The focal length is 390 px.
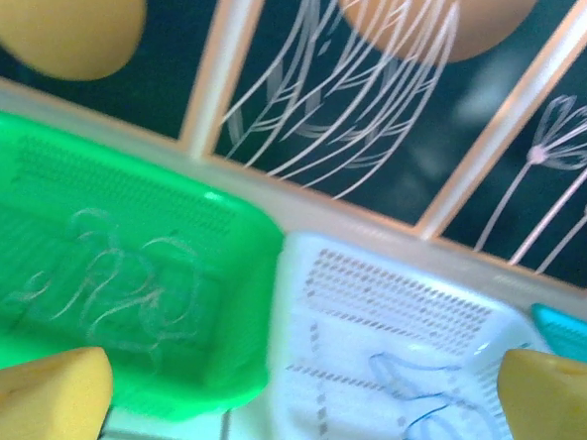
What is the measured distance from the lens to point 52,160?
433 mm

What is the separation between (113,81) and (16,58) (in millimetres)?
102

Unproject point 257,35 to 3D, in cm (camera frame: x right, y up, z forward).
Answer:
(-3.9, 20.0, 42.6)

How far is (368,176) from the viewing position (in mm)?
527

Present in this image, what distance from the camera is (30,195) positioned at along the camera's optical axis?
444 millimetres

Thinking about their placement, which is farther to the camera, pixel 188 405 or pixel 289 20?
pixel 289 20

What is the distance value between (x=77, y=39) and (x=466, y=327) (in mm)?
584

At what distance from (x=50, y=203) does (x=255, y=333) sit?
0.958 feet

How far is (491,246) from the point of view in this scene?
598 mm

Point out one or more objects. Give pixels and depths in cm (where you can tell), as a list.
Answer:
- white perforated plastic basket (399,283): 49.2 cm
- thin blue cords (434,413)
- thin white cords (145,297)
- green perforated plastic basket (249,283): 42.9 cm

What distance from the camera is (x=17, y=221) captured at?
42.8cm

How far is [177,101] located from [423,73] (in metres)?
0.29

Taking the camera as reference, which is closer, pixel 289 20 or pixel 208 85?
pixel 289 20

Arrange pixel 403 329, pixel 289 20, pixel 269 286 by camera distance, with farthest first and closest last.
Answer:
pixel 403 329
pixel 289 20
pixel 269 286

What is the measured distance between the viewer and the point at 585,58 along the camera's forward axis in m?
0.45

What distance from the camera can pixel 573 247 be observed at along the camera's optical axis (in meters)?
0.60

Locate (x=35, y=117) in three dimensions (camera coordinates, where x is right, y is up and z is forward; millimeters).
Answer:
(-305, 121, 463)

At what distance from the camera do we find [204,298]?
0.45 m
